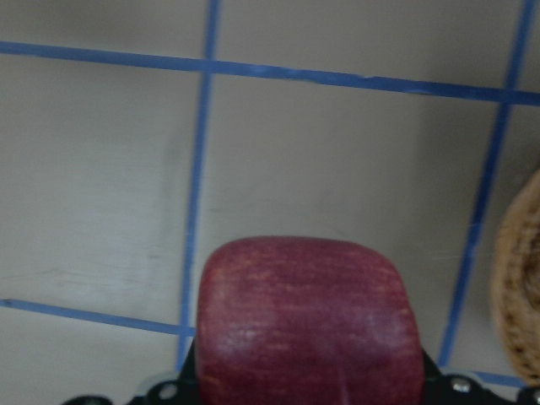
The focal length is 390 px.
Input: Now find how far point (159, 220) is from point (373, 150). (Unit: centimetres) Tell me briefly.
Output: Straight line: 19.3 centimeters.
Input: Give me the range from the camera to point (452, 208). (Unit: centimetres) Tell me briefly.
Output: Maybe 31.8 centimeters.
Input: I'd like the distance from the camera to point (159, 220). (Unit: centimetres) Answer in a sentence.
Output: Its depth is about 34.7 centimeters.
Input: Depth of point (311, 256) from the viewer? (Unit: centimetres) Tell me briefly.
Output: Roughly 15.1 centimeters from the viewpoint.
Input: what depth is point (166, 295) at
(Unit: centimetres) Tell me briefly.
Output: Depth: 36.1 centimeters.
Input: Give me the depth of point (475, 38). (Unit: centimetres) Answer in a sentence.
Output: The depth is 29.2 centimeters.
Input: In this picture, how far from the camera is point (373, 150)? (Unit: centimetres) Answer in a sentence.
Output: It's roughly 31.6 centimeters from the lens.
